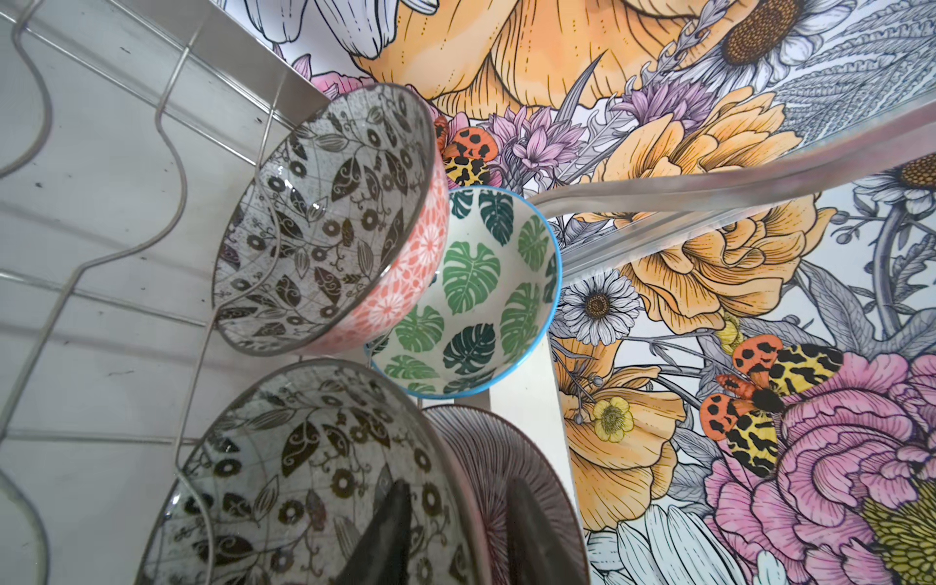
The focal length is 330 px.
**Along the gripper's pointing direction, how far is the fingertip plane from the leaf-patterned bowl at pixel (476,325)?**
5.1 inches.

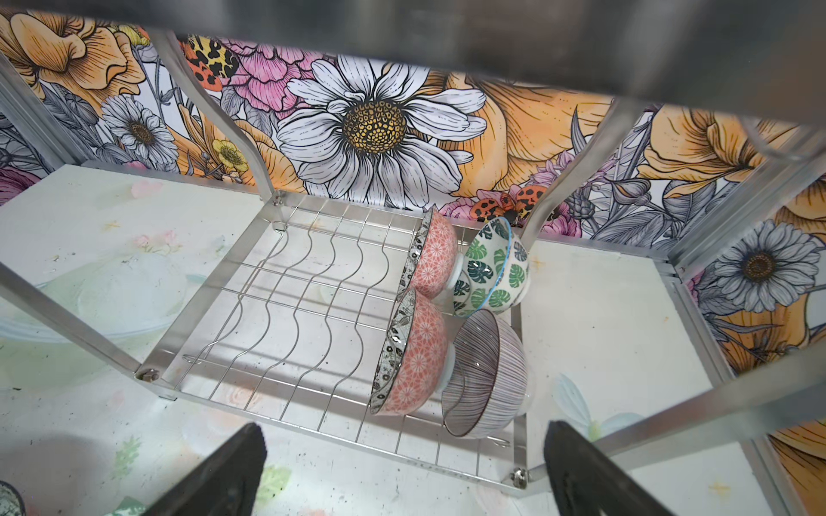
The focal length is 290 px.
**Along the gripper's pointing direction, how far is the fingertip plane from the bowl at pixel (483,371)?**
6.6 inches.

